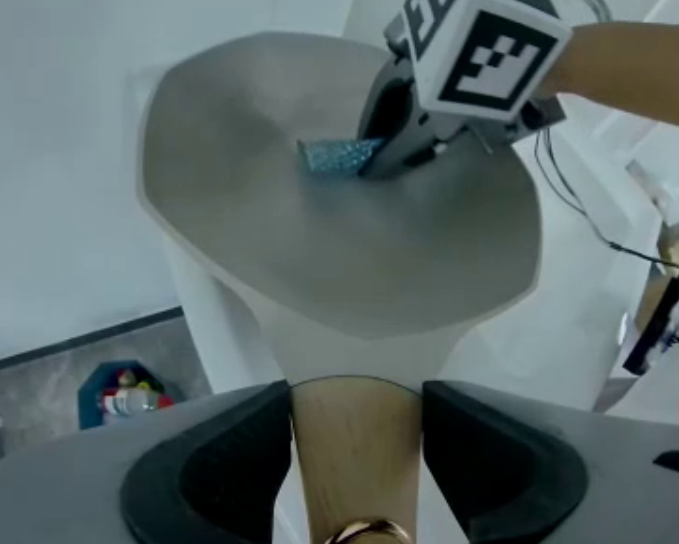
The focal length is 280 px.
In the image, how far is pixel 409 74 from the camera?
0.584 ft

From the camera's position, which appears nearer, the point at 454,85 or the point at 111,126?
the point at 454,85

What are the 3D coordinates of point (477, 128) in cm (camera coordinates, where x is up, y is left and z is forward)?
(9.1, -8.8, 15.6)

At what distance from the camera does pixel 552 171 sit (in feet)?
1.672

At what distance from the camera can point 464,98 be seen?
0.126 metres

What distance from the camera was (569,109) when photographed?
553 millimetres

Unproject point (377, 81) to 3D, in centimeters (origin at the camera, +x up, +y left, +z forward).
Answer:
(16.4, -3.3, 21.2)

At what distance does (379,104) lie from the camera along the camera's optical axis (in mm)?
219

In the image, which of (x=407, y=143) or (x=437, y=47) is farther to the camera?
(x=407, y=143)

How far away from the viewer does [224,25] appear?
23.0 cm

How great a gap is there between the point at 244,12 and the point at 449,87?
0.266 m

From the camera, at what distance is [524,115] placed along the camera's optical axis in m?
0.180

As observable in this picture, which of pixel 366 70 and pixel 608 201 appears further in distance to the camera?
pixel 608 201

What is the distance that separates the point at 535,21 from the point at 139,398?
3.044 ft

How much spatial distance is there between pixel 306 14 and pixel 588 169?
682 mm

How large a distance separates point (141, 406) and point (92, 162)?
0.617 meters

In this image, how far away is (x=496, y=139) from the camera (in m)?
0.166
